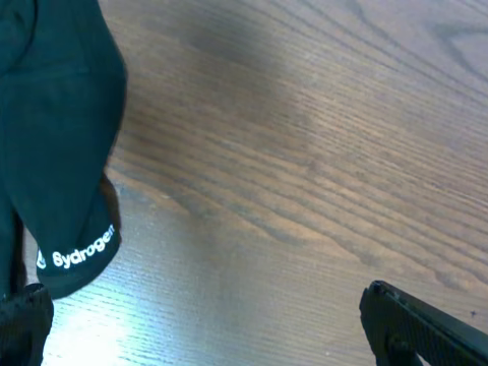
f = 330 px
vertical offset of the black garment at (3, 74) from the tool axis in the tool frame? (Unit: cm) up: 3.8 centimeters
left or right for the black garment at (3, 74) left
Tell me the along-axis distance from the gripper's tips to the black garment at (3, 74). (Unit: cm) 18.1 centimeters
